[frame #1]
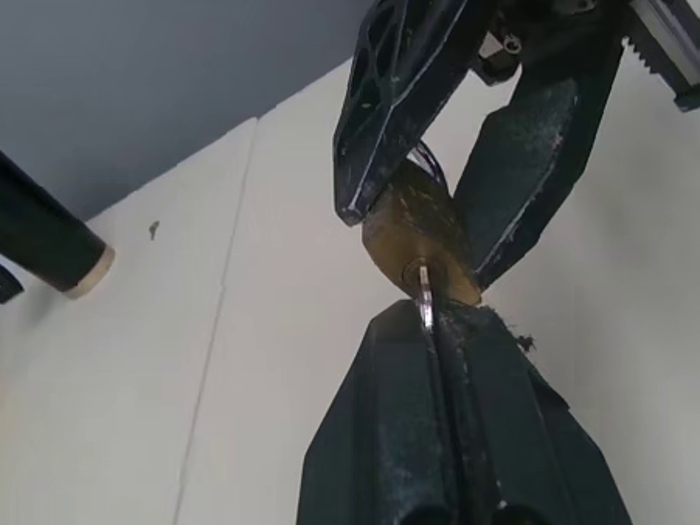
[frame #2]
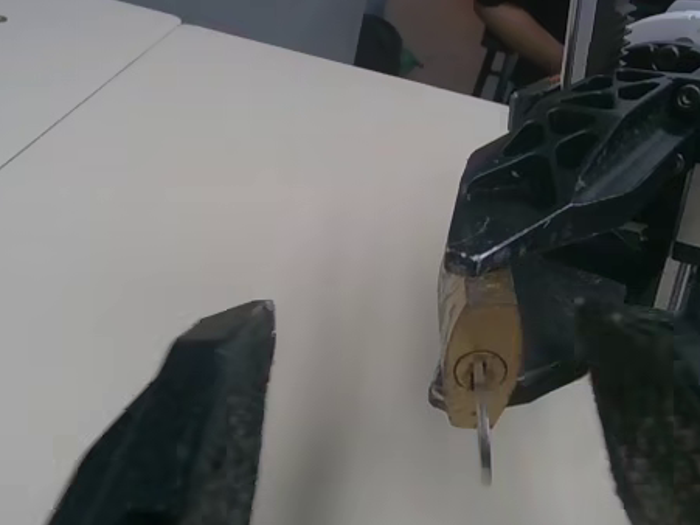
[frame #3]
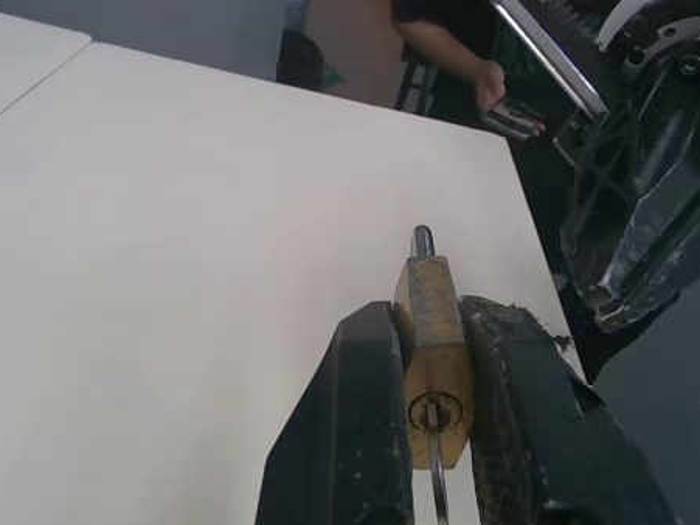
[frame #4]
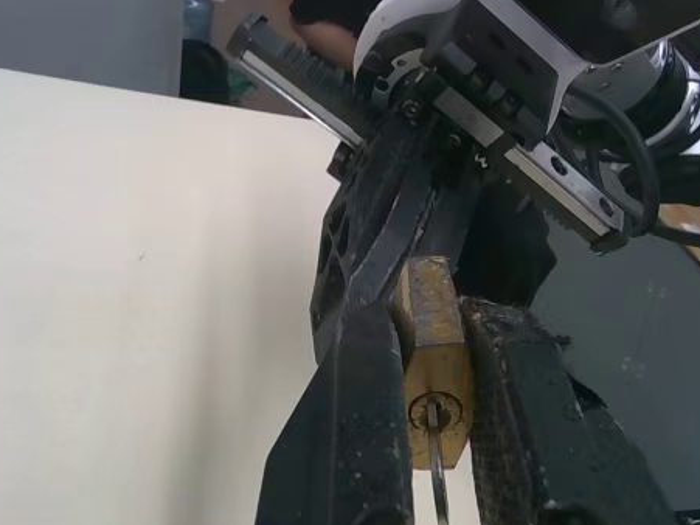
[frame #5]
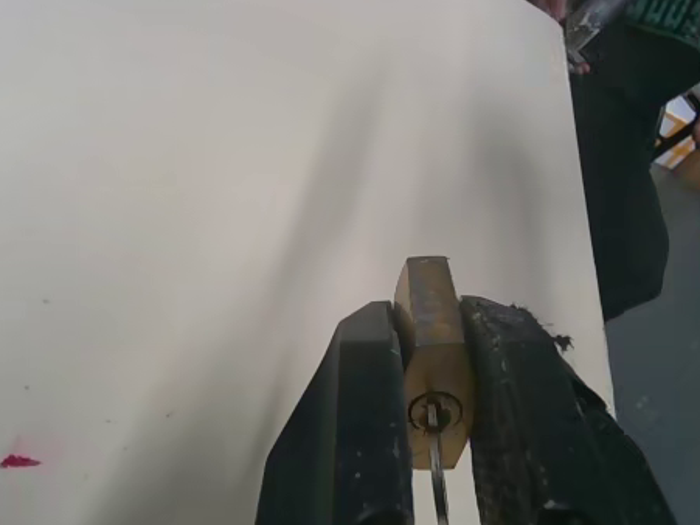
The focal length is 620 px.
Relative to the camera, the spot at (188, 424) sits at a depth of one hundred forty-four millimetres.
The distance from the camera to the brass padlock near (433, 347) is eighty-four millimetres.
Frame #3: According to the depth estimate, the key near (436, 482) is eighty-seven millimetres from the camera.
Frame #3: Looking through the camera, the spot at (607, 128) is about one hundred forty-five millimetres away.
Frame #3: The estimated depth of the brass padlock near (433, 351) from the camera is eighty-three millimetres.
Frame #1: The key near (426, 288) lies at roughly one hundred five millimetres from the camera.
